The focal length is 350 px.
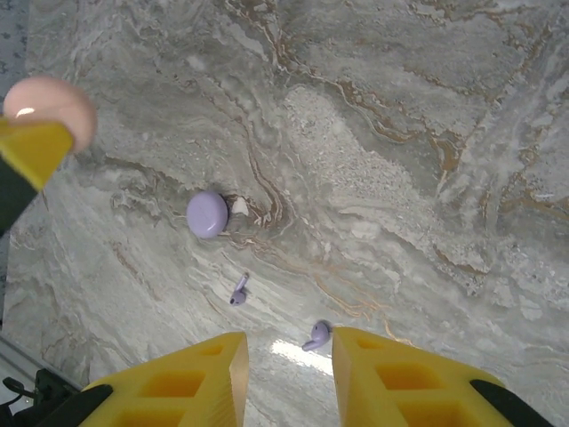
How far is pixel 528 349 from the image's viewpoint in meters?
0.229

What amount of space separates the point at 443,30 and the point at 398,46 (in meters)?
0.033

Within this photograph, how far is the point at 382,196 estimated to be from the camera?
0.283 meters

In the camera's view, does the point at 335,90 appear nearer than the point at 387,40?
No

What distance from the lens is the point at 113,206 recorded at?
1.540 feet

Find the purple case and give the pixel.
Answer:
[206, 214]

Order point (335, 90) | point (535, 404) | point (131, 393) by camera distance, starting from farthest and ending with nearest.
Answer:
point (335, 90)
point (535, 404)
point (131, 393)

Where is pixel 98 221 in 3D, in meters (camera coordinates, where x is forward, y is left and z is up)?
(0.487, 0.265, -0.013)

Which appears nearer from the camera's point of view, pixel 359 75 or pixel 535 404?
pixel 535 404

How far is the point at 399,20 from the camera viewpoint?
0.914 feet

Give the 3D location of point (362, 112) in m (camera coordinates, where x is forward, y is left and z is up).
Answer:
(0.293, -0.064, 0.085)

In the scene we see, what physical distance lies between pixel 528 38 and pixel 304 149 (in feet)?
0.597

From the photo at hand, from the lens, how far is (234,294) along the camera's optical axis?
34.6 centimetres

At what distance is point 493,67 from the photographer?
244mm

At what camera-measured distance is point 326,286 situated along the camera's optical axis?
0.306m

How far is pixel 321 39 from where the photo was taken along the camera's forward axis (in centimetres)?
31.4

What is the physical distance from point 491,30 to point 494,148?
8.4 cm

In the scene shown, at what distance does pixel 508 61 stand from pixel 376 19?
0.359 feet
